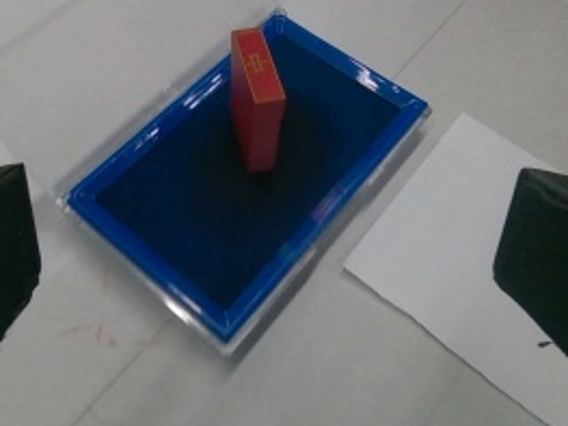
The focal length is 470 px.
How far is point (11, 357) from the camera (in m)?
0.17
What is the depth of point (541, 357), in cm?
17.1
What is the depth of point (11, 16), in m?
0.20
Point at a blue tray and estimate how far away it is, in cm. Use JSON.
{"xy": [383, 161], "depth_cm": 18.9}
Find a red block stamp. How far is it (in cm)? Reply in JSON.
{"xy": [258, 100], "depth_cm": 14.6}
